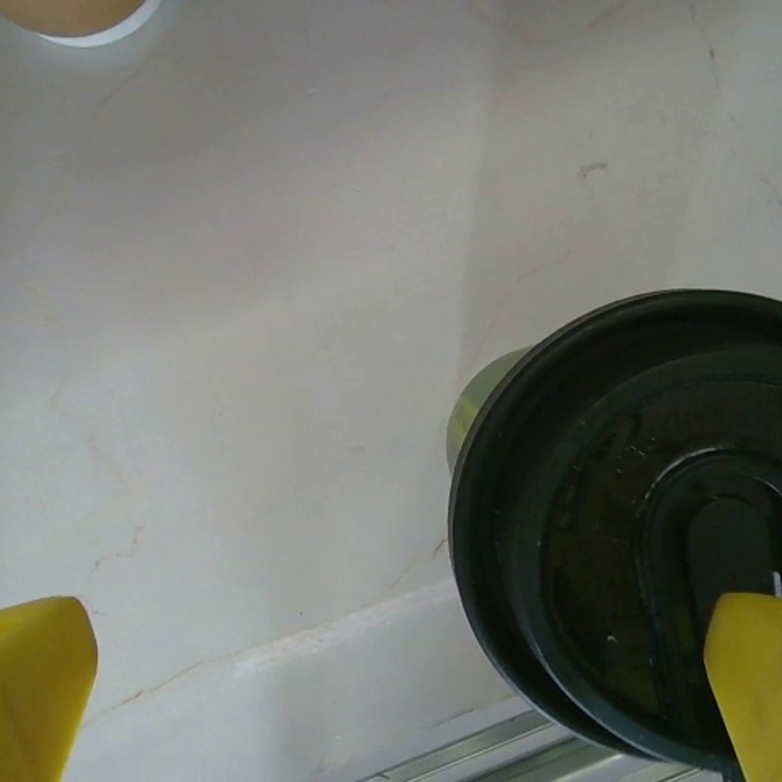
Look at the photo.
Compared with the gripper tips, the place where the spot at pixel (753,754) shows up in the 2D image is lower.
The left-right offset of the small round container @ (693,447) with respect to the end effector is 1.9 in right.
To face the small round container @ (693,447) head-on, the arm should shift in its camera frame up.
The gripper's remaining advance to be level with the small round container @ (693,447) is 0.8 in.
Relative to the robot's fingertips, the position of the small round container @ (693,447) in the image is higher.
